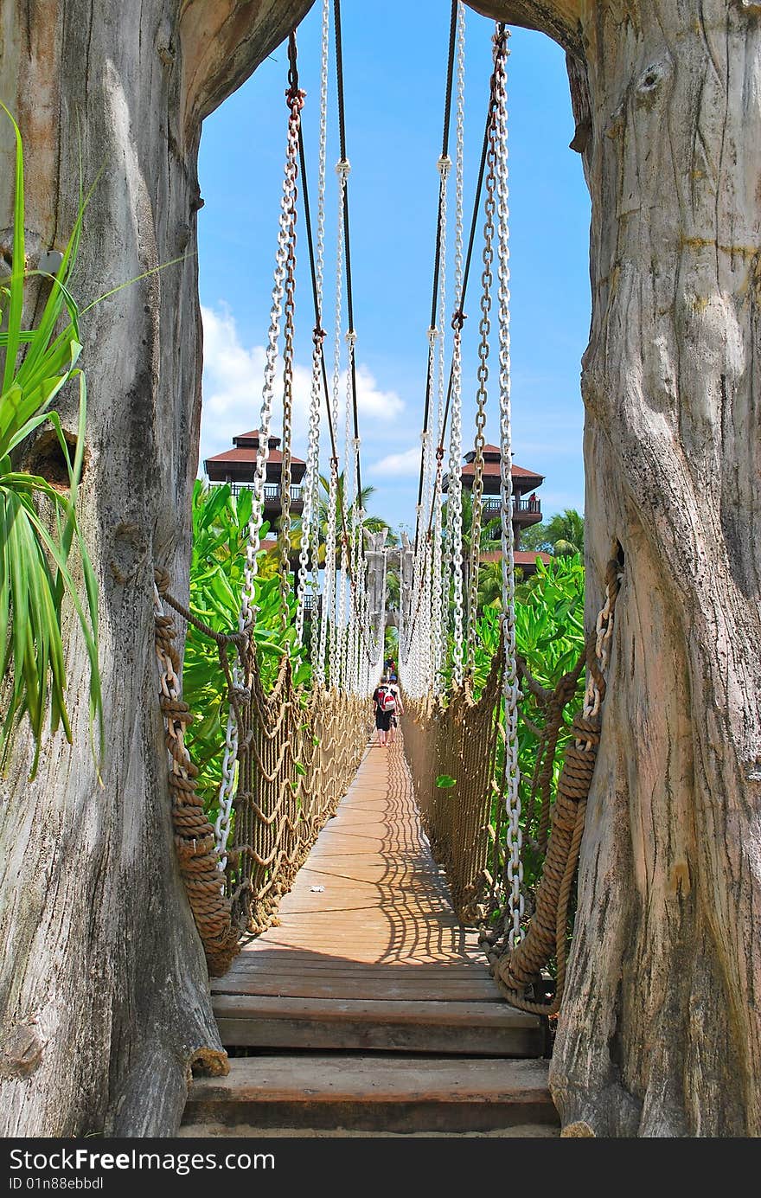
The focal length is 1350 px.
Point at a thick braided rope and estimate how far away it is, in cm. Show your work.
Position in the image: (559, 839)
Endpoints: (524, 1008), (614, 559)
Apparent size = √((614 - 524)² + (1008 - 559)²) = 458 px
True size ≈ 166.5 cm
Depth = focal length · true size / apparent size = 1350 · 166.5 / 458 = 490.8 cm
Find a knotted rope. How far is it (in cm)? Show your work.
Position in the image: (189, 804)
Endpoints: (157, 570), (218, 973)
Apparent size = √((218 - 157)² + (973 - 570)²) = 408 px
True size ≈ 149.1 cm
Depth = focal length · true size / apparent size = 1350 · 149.1 / 408 = 493.3 cm
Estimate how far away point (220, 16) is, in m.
5.261
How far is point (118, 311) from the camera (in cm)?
457.8
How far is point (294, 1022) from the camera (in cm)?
514.9
